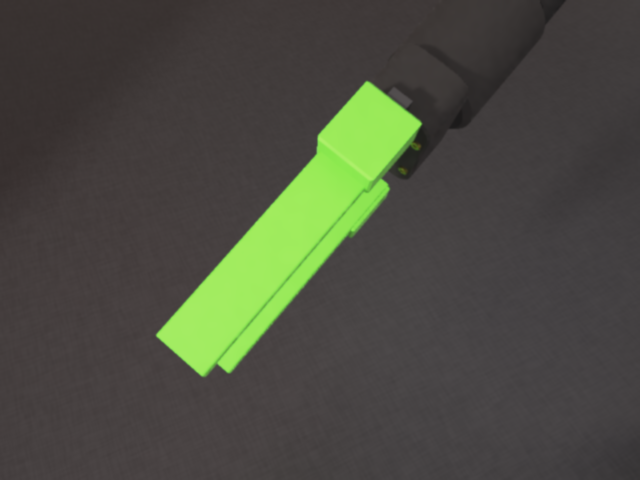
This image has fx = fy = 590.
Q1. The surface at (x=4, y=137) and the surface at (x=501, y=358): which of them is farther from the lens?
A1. the surface at (x=4, y=137)

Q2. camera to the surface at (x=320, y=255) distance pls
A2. roughly 0.296m

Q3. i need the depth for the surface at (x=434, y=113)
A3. roughly 0.242m

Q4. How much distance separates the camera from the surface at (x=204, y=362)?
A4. roughly 0.213m

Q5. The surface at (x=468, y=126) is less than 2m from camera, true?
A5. yes

